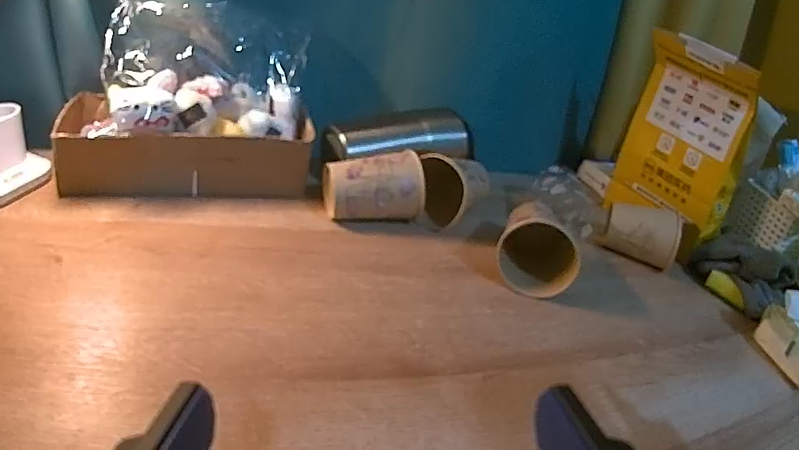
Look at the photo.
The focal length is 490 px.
<question>Someone wants to drag the cardboard box @ [114, 165] to the cup. Do they drag it right or left in the picture? Return JSON.</question>
<answer>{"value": "right"}</answer>
<question>Does the cup have a width larger than 4 cm? Return JSON.</question>
<answer>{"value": true}</answer>
